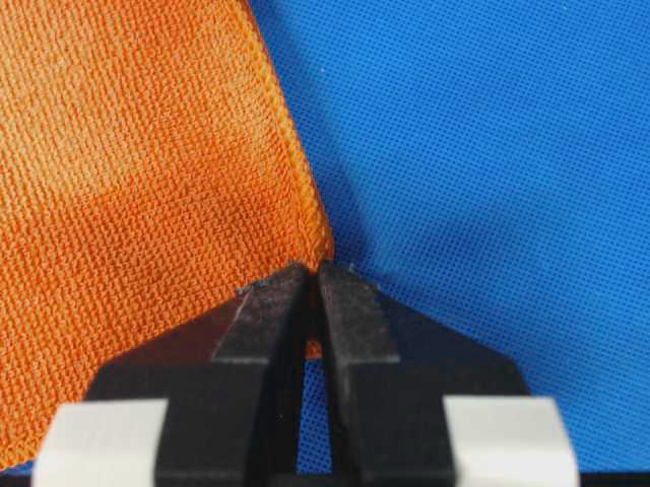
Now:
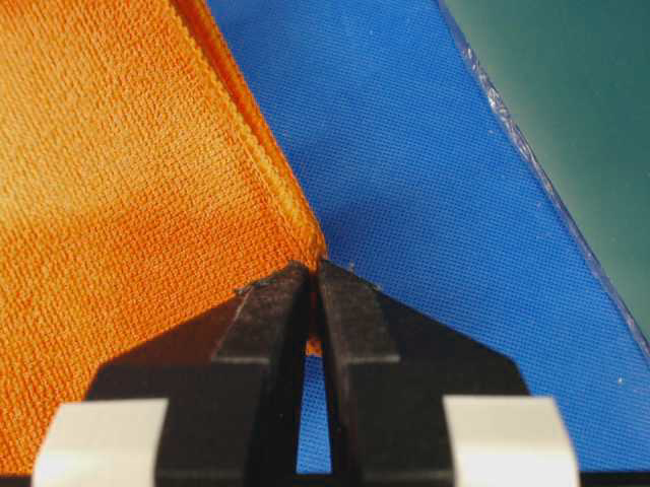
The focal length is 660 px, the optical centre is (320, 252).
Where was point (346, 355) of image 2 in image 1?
on the gripper
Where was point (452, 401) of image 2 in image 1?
on the gripper
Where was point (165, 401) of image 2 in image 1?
on the gripper
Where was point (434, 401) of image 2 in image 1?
on the gripper
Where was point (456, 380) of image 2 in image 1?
on the gripper
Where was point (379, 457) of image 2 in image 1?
on the gripper
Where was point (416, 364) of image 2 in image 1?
on the gripper
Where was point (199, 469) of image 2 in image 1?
on the gripper
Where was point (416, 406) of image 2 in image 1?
on the gripper
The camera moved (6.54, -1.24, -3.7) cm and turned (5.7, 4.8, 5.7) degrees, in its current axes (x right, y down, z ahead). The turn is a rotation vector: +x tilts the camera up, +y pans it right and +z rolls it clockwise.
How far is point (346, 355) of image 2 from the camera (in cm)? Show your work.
In image 1: it moves with the camera, so can't triangulate
Depth ≈ 9.3 cm
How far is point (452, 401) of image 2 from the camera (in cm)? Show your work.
In image 1: it moves with the camera, so can't triangulate
Depth ≈ 7.9 cm
